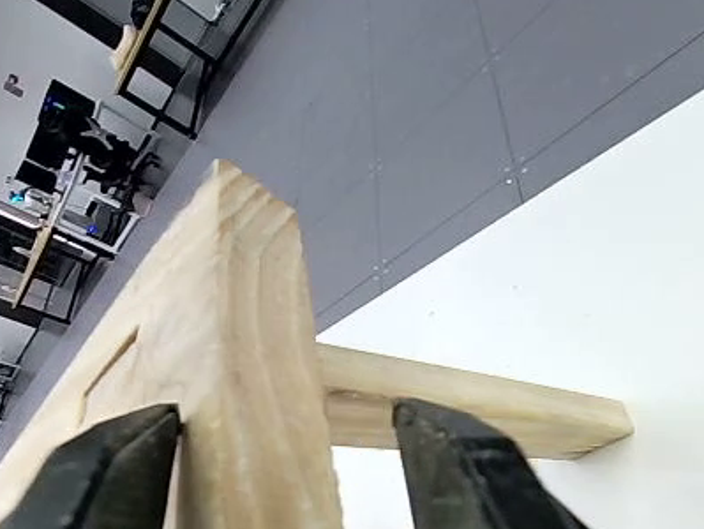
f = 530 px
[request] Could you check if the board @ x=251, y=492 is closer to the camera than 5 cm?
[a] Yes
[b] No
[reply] [b] No
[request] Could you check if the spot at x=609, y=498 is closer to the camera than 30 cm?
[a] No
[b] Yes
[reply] [b] Yes
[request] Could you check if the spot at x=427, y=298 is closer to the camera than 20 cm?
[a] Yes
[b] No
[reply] [b] No
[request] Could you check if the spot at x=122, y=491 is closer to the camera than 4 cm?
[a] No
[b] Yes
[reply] [a] No
